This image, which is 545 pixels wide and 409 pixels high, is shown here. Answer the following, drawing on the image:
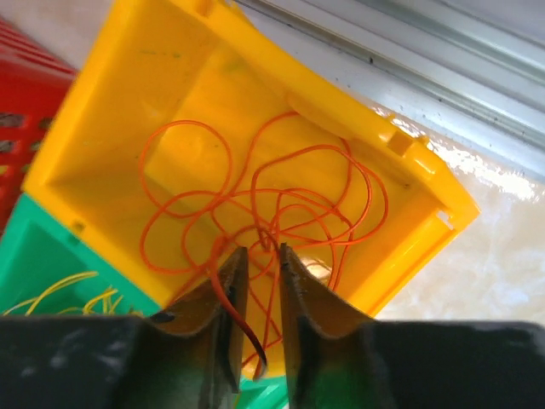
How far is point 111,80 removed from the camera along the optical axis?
5.79 inches

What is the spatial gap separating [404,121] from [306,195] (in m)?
0.070

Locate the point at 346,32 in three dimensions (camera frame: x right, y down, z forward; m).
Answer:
(0.042, -0.099, 0.187)

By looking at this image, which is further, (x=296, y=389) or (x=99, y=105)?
(x=99, y=105)

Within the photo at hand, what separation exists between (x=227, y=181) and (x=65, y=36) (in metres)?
0.152

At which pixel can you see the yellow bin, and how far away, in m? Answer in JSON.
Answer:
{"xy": [111, 128], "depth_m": 0.167}

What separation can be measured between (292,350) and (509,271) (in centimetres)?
16.7

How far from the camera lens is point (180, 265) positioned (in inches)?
6.65

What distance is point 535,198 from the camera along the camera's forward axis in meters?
0.179

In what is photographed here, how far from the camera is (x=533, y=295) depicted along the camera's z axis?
18.9 centimetres

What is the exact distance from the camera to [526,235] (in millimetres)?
184

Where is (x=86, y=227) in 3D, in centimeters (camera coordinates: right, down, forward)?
(-8.7, 0.9, 15.5)

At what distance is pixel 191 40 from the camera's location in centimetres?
17.3

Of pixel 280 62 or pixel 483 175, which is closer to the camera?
pixel 280 62

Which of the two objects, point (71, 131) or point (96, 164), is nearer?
point (71, 131)

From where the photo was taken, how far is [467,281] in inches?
7.72

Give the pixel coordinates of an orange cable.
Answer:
(281,200)

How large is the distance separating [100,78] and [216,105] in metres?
0.076

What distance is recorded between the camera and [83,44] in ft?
0.733
